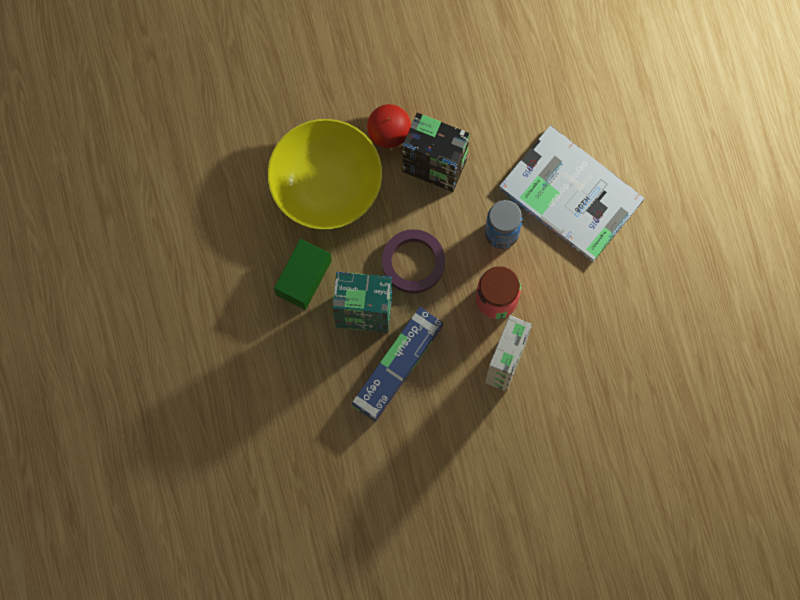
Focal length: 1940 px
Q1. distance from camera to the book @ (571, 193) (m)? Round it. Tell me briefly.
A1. 3.4 meters, roughly.

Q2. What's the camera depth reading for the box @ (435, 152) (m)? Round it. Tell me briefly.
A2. It's 3.3 meters away.

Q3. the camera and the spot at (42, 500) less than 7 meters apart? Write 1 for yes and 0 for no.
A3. 1

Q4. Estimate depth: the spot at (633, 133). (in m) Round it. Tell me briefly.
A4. Roughly 3.4 meters.

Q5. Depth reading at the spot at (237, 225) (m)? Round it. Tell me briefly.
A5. Close to 3.4 meters.

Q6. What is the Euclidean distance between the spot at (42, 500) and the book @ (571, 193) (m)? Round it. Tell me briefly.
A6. ~1.0 meters

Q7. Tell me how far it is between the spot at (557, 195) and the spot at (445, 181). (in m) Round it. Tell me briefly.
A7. Looks like 0.2 meters.

